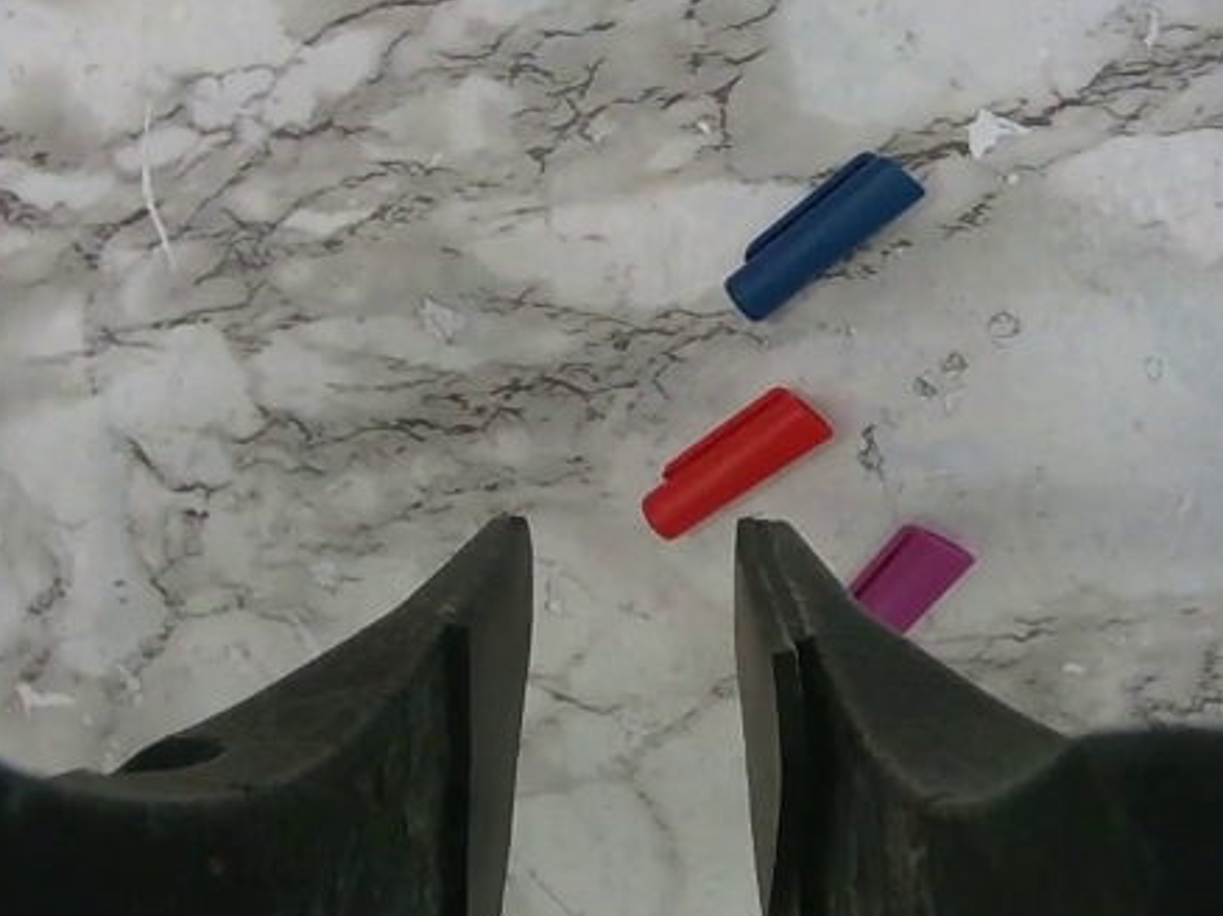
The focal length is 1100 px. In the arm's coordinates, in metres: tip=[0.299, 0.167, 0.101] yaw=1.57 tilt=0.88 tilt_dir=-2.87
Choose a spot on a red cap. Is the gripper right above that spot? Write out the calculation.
Red cap: pixel (774, 428)
Going straight down, the gripper lands at: (756, 479)
Error right in the image: about 0.004 m
Error up in the image: about 0.011 m
Image right, in the arm's axes = (cos(yaw), sin(yaw)) = (cos(1.57), sin(1.57)) = (0.001, 1.000)
Image up, in the arm's axes = (-sin(yaw), cos(yaw)) = (-1.000, 0.001)
Move = error right * image right + error up * image up = 0.004 * (0.001, 1.000) + 0.011 * (-1.000, 0.001) = (-0.011, 0.004) m
New position = tip + move = (0.299, 0.167) + (-0.011, 0.004) = (0.288, 0.171) m
Distance to move = sqrt((-0.011)^2 + 0.004^2) = 0.012 m
Lined up (within 0.02 m)? 0.012 < 0.02, so yes
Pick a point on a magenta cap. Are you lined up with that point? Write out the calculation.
Magenta cap: pixel (917, 565)
Going straight down, the gripper lands at: (756, 479)
Error right in the image: about 0.031 m
Error up in the image: about -0.016 m
Image right, in the arm's axes = (cos(yaw), sin(yaw)) = (cos(1.57), sin(1.57)) = (0.001, 1.000)
Image up, in the arm's axes = (-sin(yaw), cos(yaw)) = (-1.000, 0.001)
Move = error right * image right + error up * image up = 0.031 * (0.001, 1.000) + (-0.016) * (-1.000, 0.001) = (0.016, 0.031) m
New position = tip + move = (0.299, 0.167) + (0.016, 0.031) = (0.315, 0.198) m
Distance to move = sqrt(0.016^2 + 0.031^2) = 0.035 m
Lined up (within 0.02 m)? 0.035 >= 0.02, so no
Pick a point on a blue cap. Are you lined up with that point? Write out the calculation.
Blue cap: pixel (875, 188)
Going straight down, the gripper lands at: (756, 479)
Error right in the image: about 0.024 m
Error up in the image: about 0.056 m
Image right, in the arm's axes = (cos(yaw), sin(yaw)) = (cos(1.57), sin(1.57)) = (0.001, 1.000)
Image up, in the arm's axes = (-sin(yaw), cos(yaw)) = (-1.000, 0.001)
Move = error right * image right + error up * image up = 0.024 * (0.001, 1.000) + 0.056 * (-1.000, 0.001) = (-0.056, 0.024) m
New position = tip + move = (0.299, 0.167) + (-0.056, 0.024) = (0.243, 0.191) m
Distance to move = sqrt((-0.056)^2 + 0.024^2) = 0.061 m
Lined up (within 0.02 m)? 0.061 >= 0.02, so no
